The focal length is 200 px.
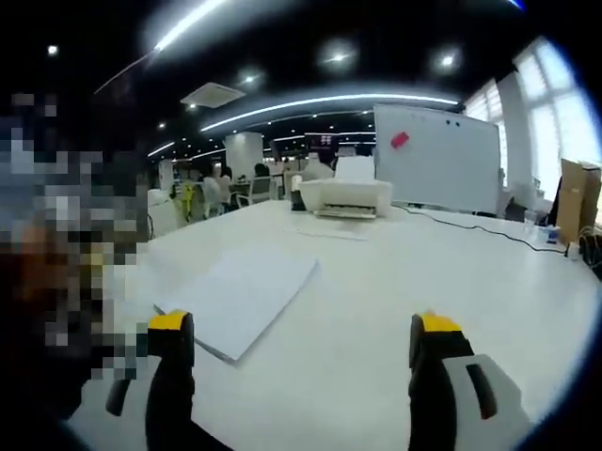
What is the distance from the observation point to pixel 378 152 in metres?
1.02

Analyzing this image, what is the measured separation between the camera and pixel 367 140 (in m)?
4.88

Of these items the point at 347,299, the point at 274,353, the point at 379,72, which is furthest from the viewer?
the point at 379,72

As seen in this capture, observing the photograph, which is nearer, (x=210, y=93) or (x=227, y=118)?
(x=210, y=93)

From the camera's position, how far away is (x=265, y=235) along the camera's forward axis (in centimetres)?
63.7

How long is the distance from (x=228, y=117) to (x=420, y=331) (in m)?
5.48

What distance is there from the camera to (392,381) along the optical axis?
5.72 inches

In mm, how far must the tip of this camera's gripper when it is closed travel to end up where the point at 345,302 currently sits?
189

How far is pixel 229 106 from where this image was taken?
145.03 inches

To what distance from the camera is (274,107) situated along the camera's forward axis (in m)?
4.08

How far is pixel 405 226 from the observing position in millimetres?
660

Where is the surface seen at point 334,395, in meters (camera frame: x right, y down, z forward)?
(0.033, 0.167, 0.143)

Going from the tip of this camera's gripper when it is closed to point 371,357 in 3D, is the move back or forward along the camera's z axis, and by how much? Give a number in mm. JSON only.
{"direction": "forward", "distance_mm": 58}

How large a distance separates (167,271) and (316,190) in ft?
2.21

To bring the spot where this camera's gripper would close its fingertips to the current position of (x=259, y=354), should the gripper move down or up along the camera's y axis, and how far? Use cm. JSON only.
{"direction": "down", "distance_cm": 9.7}

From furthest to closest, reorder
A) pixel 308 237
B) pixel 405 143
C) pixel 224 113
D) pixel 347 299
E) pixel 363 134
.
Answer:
pixel 363 134 > pixel 224 113 > pixel 405 143 > pixel 308 237 > pixel 347 299

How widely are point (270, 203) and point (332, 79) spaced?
10.417 ft

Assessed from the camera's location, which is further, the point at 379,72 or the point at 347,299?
the point at 379,72

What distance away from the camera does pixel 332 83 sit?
9.848 feet

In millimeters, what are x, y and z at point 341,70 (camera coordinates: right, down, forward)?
(686, -2696, 2541)

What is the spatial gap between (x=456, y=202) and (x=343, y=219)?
30.38 inches

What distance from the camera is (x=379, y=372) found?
0.532 ft

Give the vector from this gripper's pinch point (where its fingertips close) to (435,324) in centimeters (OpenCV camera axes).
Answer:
(5.6, -0.7, -5.4)

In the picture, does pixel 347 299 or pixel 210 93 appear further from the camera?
pixel 210 93

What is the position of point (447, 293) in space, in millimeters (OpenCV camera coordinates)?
(263, 119, 272)

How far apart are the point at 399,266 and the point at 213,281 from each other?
394 mm

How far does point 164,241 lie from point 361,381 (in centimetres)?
74.0
